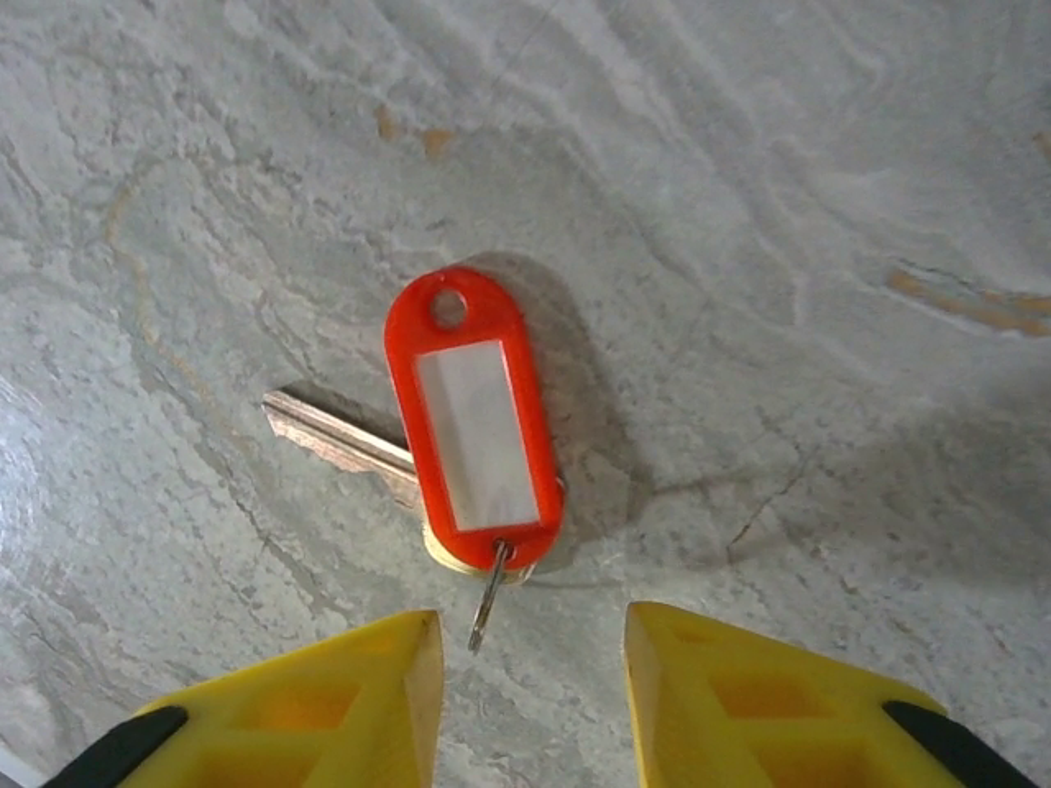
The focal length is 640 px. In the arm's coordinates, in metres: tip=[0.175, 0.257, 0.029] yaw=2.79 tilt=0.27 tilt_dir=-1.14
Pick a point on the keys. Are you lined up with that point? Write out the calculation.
Keys: pixel (472, 422)
Going straight down, the gripper lands at: (552, 580)
Offset right in the picture ≈ -0.012 m
Offset up in the picture ≈ 0.027 m
Picture right, in the arm's axes = (cos(yaw), sin(yaw)) = (cos(2.79), sin(2.79)) = (-0.939, 0.344)
Picture up, in the arm's axes = (-sin(yaw), cos(yaw)) = (-0.344, -0.939)
Move = offset right * picture right + offset up * picture up = -0.012 * (-0.939, 0.344) + 0.027 * (-0.344, -0.939) = (0.002, -0.029) m
Goal = tip + move = (0.175, 0.257) + (0.002, -0.029) = (0.177, 0.228) m
Length of the move = sqrt(0.002^2 + (-0.029)^2) = 0.029 m
Lined up (within 0.02 m)? 0.029 >= 0.02, so no
